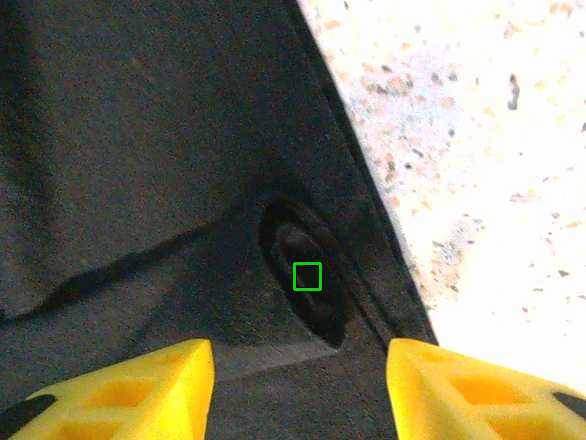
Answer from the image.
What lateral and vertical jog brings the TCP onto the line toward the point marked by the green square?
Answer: 0.2 cm right and 1.0 cm up
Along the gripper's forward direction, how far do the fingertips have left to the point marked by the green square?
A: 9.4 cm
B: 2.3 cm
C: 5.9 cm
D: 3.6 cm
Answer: B
